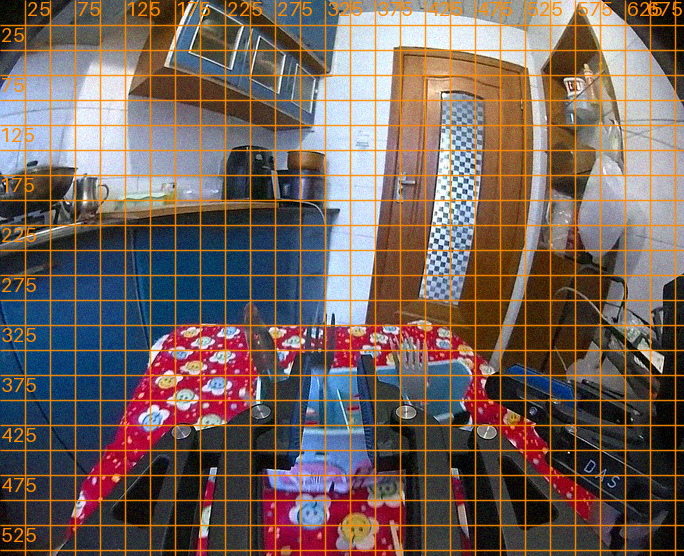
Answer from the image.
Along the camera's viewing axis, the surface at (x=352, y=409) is 23.4 centimeters out.
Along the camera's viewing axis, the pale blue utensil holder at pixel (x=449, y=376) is 24.2 centimeters out.
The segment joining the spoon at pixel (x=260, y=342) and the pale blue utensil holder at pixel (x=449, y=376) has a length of 18.7 centimeters.
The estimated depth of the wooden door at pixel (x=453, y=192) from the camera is 131.5 centimeters.
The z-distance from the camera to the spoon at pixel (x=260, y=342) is 18.5 centimeters.
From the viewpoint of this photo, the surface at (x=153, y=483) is 4.5 centimeters away.
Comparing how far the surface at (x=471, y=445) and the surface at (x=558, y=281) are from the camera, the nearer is the surface at (x=471, y=445).
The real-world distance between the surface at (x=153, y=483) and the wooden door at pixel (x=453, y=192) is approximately 158.4 centimeters.
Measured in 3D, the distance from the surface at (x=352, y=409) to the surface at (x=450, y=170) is 146.8 centimeters.
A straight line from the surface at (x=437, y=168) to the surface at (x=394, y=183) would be 27.2 centimeters long.
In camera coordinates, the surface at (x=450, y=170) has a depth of 128.4 centimeters.
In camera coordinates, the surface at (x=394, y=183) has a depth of 141.2 centimeters.
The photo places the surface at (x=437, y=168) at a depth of 130.7 centimeters.
